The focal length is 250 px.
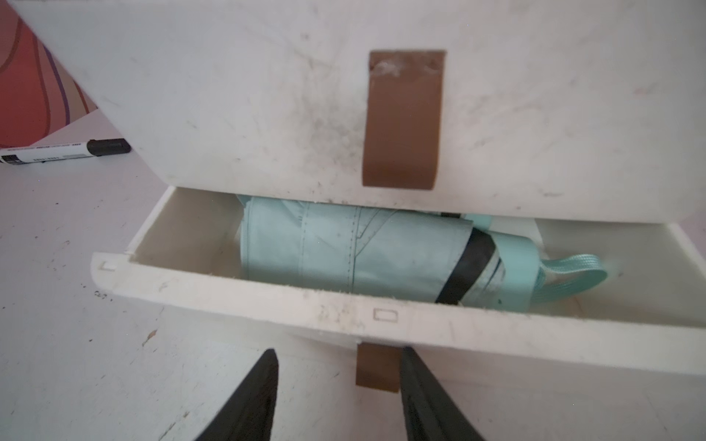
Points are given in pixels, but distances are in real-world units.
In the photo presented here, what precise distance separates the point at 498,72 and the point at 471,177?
0.032m

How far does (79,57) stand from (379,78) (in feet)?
0.345

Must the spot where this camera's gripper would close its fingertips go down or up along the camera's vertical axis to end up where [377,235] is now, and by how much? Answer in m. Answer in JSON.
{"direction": "up", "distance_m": 0.044}

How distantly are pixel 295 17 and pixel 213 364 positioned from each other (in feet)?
0.566

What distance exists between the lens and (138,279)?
103 mm

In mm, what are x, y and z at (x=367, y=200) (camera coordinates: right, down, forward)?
(11, -7, 104)

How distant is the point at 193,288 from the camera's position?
0.330 feet

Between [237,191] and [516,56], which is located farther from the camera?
[237,191]

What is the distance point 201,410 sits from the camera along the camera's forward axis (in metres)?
0.140

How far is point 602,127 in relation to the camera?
0.233 feet

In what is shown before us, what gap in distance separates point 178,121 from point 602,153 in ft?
0.483

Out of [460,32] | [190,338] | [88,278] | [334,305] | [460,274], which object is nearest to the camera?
[460,32]

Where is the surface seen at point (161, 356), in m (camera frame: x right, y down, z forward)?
(-0.115, 0.082, 0.159)

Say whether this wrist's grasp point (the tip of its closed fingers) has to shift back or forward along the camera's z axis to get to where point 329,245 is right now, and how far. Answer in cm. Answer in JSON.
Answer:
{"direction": "forward", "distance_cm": 2.8}

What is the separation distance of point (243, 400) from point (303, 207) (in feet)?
0.240

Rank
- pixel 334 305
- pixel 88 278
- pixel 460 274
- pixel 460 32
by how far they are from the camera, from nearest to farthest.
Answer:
pixel 460 32 → pixel 334 305 → pixel 460 274 → pixel 88 278

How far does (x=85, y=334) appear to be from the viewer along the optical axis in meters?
0.171

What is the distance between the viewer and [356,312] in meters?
0.092

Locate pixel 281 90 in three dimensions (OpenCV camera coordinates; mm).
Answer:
(-19, -39, 80)

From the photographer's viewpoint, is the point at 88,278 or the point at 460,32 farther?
the point at 88,278

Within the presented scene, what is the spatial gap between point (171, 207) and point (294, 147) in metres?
0.089

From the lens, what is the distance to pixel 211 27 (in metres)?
0.072

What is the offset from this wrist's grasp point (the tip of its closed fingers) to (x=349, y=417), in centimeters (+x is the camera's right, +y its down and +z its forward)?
(0.4, 4.8, 3.6)

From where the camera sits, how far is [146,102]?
0.308ft

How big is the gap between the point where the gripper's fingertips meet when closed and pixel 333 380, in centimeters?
5.7

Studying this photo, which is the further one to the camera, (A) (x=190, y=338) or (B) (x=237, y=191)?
(A) (x=190, y=338)

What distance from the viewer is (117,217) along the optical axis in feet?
0.758
